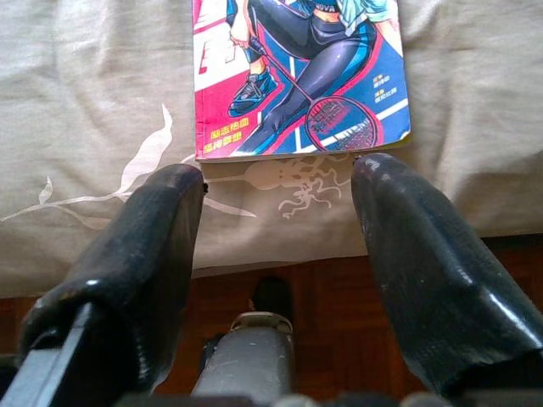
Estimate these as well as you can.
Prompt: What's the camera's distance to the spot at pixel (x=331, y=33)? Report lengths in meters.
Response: 0.235 m.

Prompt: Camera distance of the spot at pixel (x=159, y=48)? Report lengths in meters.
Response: 0.255 m.

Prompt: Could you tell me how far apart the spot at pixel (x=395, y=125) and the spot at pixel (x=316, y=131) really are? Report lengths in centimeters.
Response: 5.2 cm.

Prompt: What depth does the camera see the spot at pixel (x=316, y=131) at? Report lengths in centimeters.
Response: 23.0 cm.

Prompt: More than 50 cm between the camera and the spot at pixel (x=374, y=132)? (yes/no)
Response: No.

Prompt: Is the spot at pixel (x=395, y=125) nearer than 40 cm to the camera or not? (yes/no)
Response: Yes.

